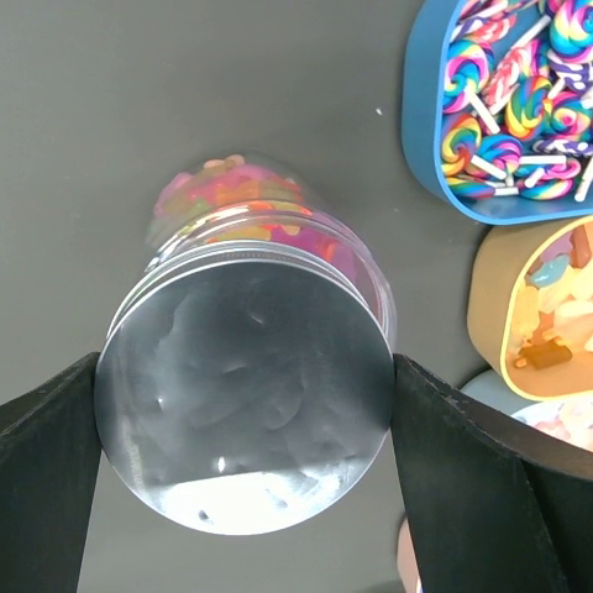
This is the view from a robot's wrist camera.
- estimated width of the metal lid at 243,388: 80 mm
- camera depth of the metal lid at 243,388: 129 mm
